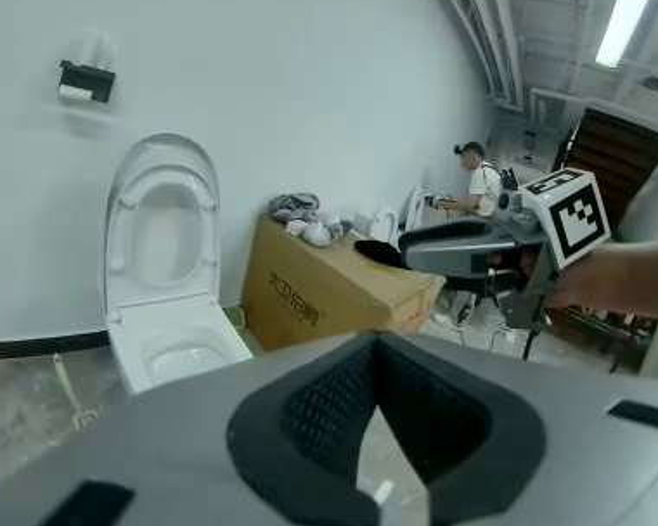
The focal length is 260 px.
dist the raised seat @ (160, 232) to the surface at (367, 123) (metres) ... 1.41
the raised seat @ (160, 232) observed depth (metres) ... 0.83
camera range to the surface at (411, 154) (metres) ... 2.17
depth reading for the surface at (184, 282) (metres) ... 0.94
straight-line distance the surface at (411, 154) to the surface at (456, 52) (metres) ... 1.29
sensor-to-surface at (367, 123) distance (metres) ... 1.58
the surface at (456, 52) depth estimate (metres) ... 1.89
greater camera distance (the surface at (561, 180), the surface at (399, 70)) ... surface at (399, 70)
